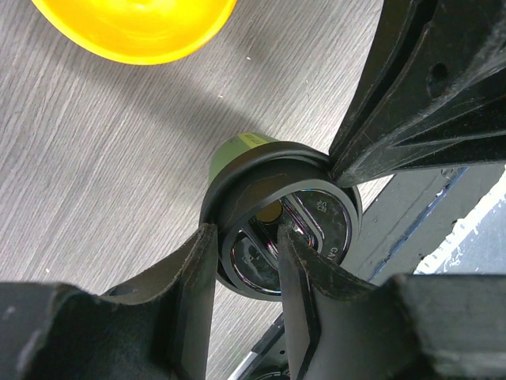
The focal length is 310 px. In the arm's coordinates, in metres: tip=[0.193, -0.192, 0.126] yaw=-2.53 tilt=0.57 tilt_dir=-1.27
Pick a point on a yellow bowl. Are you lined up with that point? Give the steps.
Yellow bowl: pixel (136, 32)
Spot straight below the gripper: (246, 229)
Gap right in the image ≈ -0.051 m
Gap up in the image ≈ 0.096 m
Image right, in the arm's axes = (cos(yaw), sin(yaw)) = (cos(-2.53), sin(-2.53)) = (-0.819, -0.574)
Image up, in the arm's axes = (-sin(yaw), cos(yaw)) = (0.574, -0.819)
Move = gap right × image right + gap up × image up = -0.051 × (-0.819, -0.574) + 0.096 × (0.574, -0.819) = (0.097, -0.049) m
Goal = tip + move = (0.193, -0.192) + (0.097, -0.049) = (0.290, -0.241) m
Distance to move = √(0.097² + (-0.049)²) = 0.109 m
Lined up (within 0.02 m)? 0.109 ≥ 0.02, so no
